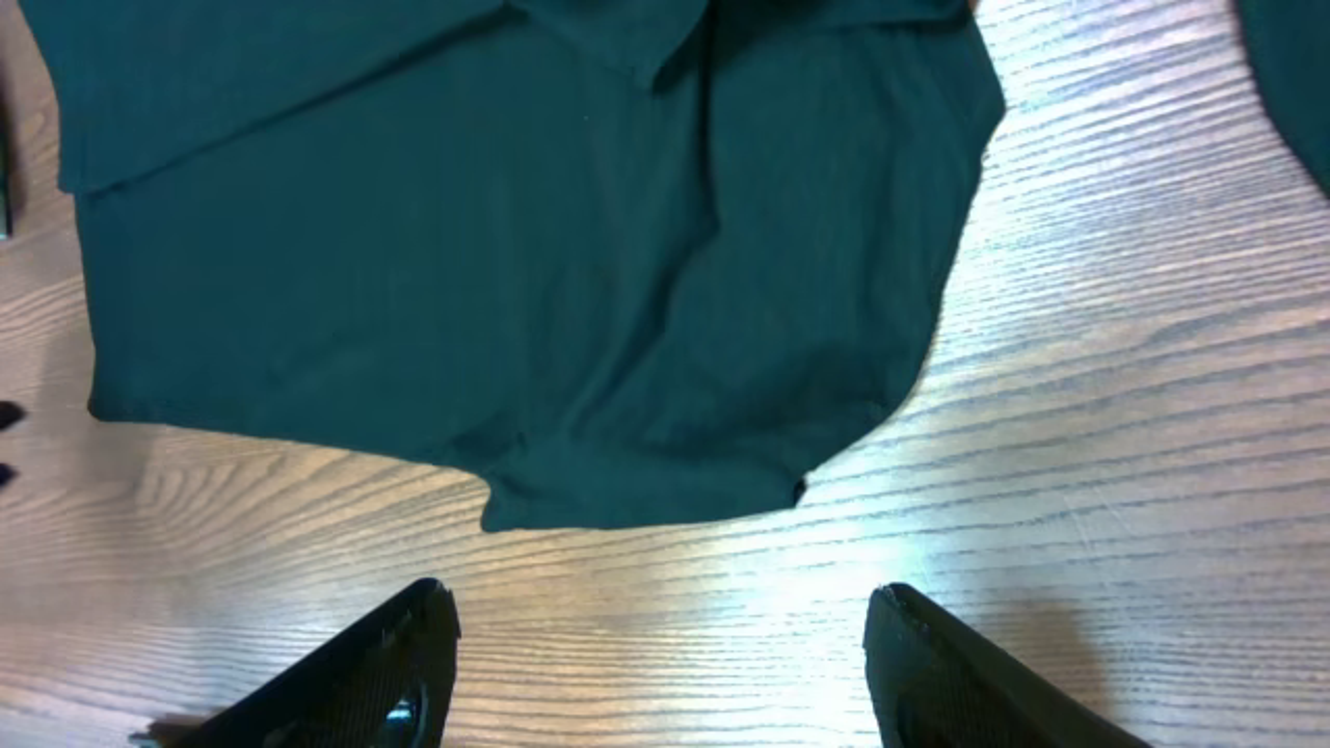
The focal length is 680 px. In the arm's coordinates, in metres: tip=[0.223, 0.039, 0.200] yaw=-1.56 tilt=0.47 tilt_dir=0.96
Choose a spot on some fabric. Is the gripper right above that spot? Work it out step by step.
Fabric: pixel (528, 242)
Going straight down, the gripper lands at: (845, 386)
Offset right in the picture ≈ -0.161 m
Offset up in the picture ≈ 0.059 m
Picture right, in the arm's axes = (cos(yaw), sin(yaw)) = (cos(-1.56), sin(-1.56)) = (0.011, -1.000)
Picture up, in the arm's axes = (-sin(yaw), cos(yaw)) = (1.000, 0.011)
Move = offset right × picture right + offset up × picture up = -0.161 × (0.011, -1.000) + 0.059 × (1.000, 0.011) = (0.057, 0.162) m
New position = tip + move = (0.223, 0.039) + (0.057, 0.162) = (0.280, 0.201) m
Distance to move = √(0.057² + 0.162²) = 0.172 m
Lined up (within 0.02 m)? 0.172 ≥ 0.02, so no
